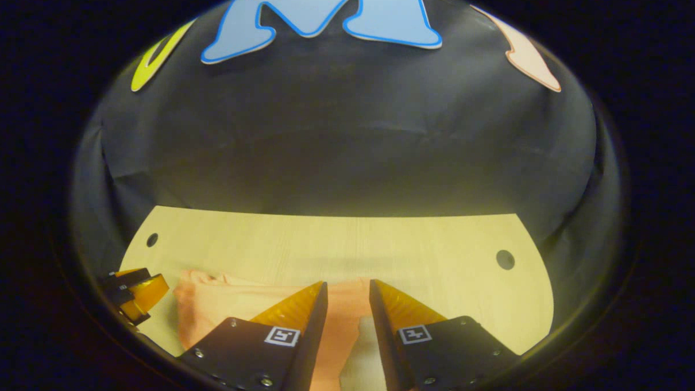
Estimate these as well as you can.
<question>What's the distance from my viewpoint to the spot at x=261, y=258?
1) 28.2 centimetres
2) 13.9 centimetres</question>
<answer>1) 28.2 centimetres</answer>
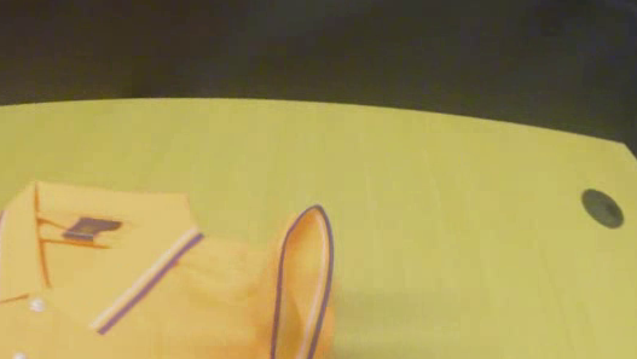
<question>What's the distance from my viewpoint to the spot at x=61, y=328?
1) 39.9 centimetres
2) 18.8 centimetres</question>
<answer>2) 18.8 centimetres</answer>
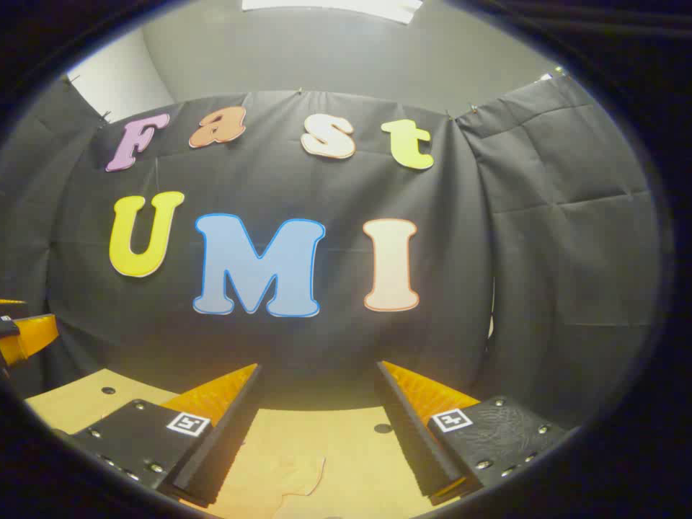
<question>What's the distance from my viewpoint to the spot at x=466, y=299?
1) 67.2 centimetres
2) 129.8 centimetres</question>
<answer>1) 67.2 centimetres</answer>
